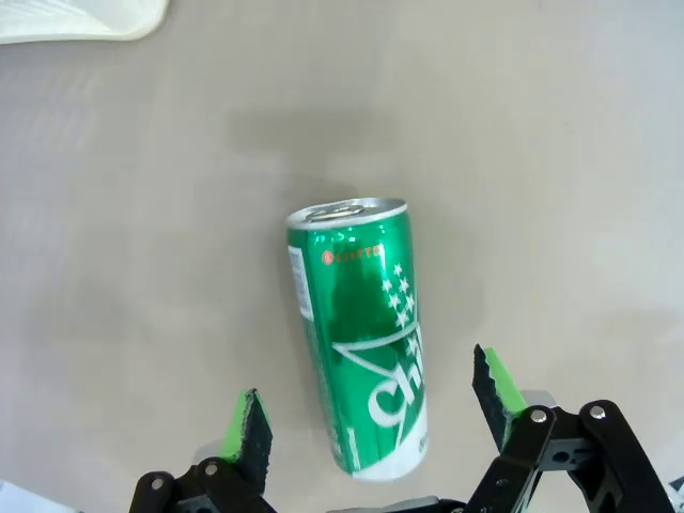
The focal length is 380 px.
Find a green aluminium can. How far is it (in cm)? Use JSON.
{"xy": [350, 245], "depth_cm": 13.6}
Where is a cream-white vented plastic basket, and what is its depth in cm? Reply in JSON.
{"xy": [114, 24], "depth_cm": 12.6}
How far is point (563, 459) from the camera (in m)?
0.088
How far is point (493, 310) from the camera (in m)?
0.215
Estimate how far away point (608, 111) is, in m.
0.189
